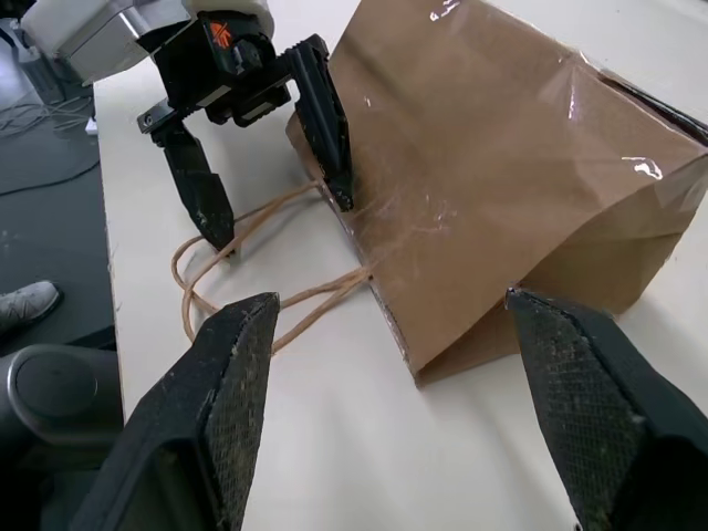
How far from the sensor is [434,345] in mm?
172

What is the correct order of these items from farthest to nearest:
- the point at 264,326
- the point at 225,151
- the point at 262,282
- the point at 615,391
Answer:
the point at 225,151
the point at 262,282
the point at 264,326
the point at 615,391

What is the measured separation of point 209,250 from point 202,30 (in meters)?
0.108

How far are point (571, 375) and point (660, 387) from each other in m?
0.014

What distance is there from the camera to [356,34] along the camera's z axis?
9.72 inches

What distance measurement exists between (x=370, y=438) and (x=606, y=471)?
117mm

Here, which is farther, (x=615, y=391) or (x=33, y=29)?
(x=33, y=29)

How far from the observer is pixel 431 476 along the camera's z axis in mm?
161

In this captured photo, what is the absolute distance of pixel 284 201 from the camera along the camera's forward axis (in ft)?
0.848

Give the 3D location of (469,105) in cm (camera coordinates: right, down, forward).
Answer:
(5.0, -6.6, 17.9)

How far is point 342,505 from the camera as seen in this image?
0.514 feet

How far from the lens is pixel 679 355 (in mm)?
187

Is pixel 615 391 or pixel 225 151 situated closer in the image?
pixel 615 391

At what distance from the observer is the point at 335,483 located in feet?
0.529

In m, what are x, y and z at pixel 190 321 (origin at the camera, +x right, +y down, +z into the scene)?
(-0.077, 0.027, 0.213)

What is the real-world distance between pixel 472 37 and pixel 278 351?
16.3cm

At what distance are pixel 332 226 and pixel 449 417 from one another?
120mm

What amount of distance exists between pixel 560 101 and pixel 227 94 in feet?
0.517

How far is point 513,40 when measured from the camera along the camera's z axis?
0.168m

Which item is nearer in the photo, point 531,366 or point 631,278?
point 531,366

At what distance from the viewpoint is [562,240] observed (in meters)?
0.136

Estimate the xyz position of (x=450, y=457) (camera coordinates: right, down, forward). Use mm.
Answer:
(39, 73, 165)

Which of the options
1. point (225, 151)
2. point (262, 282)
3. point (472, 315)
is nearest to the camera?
point (472, 315)
